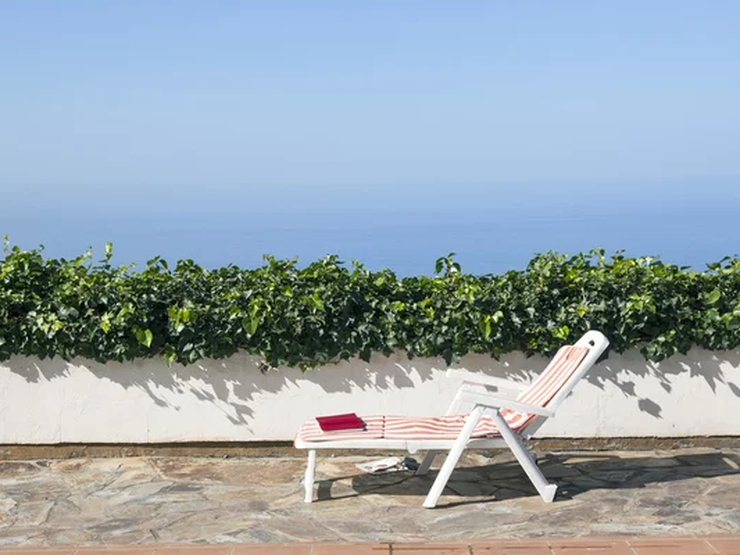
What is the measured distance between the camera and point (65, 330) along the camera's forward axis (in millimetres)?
7387

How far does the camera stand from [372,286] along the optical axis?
7.54 meters

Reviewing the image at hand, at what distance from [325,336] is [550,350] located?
1.54 meters

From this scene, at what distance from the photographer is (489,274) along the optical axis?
7.83 metres

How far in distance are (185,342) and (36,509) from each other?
1.56 meters

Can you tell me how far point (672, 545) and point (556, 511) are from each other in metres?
0.91

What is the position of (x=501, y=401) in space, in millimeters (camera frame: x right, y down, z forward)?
(740, 697, 6162)

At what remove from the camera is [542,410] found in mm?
6232

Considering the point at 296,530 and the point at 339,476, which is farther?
the point at 339,476

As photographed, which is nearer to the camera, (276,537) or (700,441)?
(276,537)

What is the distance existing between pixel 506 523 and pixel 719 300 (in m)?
2.64

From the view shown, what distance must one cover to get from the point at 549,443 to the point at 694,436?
3.34 feet

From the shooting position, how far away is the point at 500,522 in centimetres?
600

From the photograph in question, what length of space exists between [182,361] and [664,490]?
10.7ft

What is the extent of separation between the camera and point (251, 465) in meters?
7.37

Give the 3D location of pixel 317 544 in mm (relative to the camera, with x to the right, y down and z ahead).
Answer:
(-268, 1357, 5578)

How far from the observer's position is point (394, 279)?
766 centimetres

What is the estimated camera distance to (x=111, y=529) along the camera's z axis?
19.5 ft

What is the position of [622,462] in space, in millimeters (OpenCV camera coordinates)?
(1688, 1238, 7343)

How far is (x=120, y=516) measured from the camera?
20.3ft

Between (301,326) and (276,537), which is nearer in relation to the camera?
(276,537)
